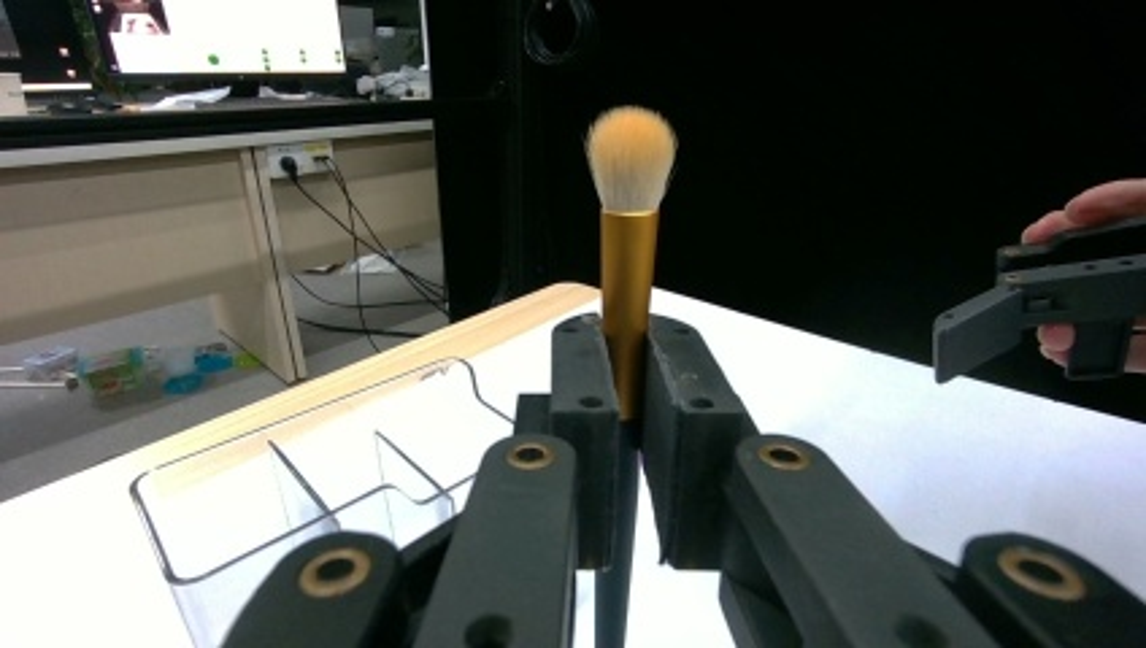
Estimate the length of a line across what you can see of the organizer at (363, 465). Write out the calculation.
Real size ≈ 13.0 cm
Opposite edges: (160, 567), (504, 416)
Size in the image = √((504 - 160)² + (567 - 416)²) = 376 px
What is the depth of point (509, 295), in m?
1.541
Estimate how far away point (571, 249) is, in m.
1.458
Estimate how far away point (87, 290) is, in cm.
127.6
